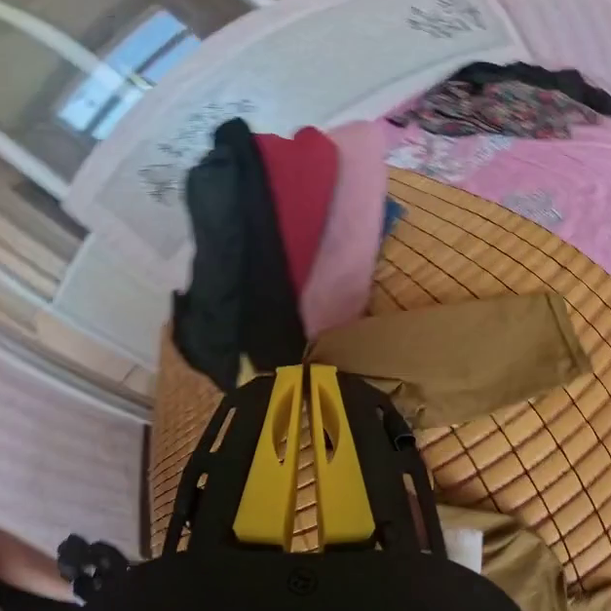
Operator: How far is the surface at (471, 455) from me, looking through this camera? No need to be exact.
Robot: Estimated at 19 cm.
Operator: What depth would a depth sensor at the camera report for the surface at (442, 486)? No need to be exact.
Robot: Somewhere near 18 cm.
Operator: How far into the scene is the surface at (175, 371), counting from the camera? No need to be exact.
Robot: It's about 59 cm away.
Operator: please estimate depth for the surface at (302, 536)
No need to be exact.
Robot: Depth: 21 cm.
